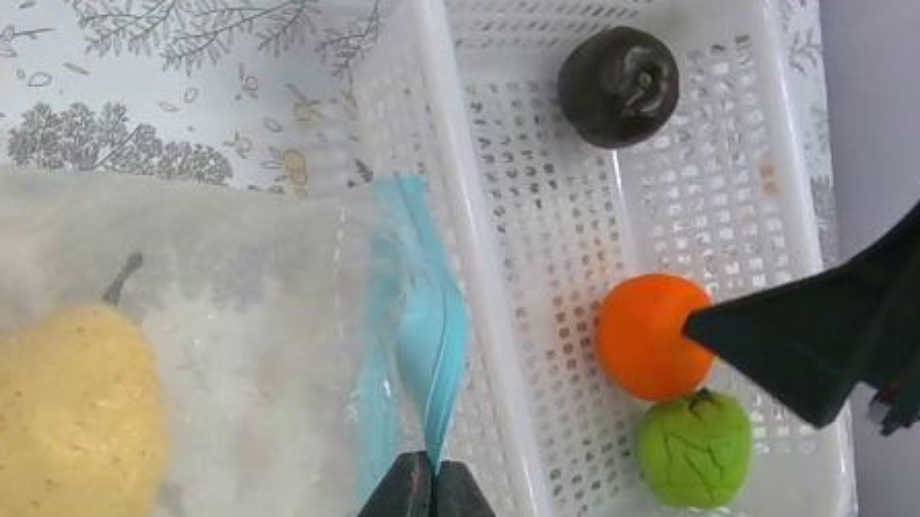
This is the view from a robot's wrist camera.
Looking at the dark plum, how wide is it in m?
around 0.07 metres
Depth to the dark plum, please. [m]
around 0.43 metres
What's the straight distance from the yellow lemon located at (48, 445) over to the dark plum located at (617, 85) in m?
around 0.34 metres
